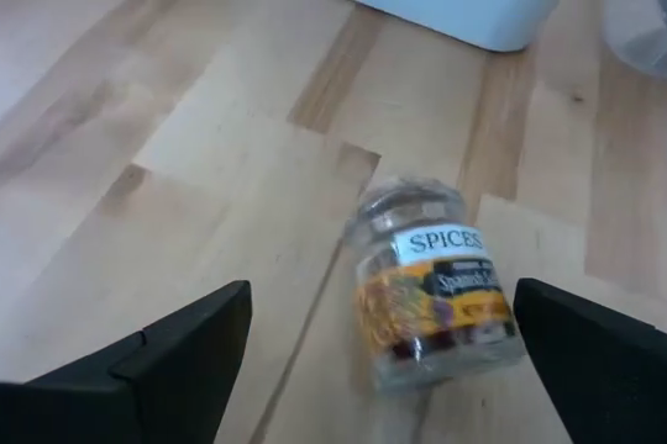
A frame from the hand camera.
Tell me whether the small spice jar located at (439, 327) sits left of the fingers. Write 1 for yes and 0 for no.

0

